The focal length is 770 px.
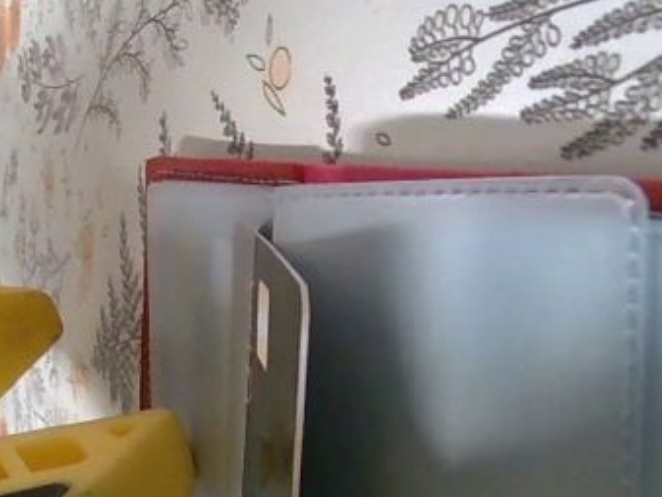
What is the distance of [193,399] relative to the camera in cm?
14.8

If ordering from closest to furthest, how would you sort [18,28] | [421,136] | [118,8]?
[421,136], [118,8], [18,28]

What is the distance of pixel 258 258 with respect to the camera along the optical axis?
0.383ft

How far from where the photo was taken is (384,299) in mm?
99

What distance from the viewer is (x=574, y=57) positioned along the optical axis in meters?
0.081

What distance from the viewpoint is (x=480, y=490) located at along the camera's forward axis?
86mm

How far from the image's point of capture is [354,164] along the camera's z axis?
0.114m

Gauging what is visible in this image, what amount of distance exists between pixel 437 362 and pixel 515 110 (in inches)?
1.18

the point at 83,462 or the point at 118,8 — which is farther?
the point at 118,8

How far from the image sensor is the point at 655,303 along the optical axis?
69 mm

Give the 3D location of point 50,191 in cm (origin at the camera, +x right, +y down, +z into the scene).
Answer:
(-10.4, -2.1, 27.9)

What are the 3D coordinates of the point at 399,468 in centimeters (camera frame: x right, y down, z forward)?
(0.9, 2.8, 9.7)

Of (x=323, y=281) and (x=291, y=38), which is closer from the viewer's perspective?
(x=323, y=281)

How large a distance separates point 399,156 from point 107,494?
0.065 meters

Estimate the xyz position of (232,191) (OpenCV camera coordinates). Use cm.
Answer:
(-1.7, -1.0, 13.4)

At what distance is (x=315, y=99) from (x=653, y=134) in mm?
61

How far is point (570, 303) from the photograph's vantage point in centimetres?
7.6

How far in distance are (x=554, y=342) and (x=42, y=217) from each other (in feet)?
0.834

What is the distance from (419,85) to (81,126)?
17.0cm

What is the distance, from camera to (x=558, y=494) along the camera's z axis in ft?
0.255

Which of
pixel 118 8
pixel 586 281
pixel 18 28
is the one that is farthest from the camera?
pixel 18 28

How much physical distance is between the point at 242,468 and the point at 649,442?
7.0 cm

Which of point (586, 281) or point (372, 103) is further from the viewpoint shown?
point (372, 103)
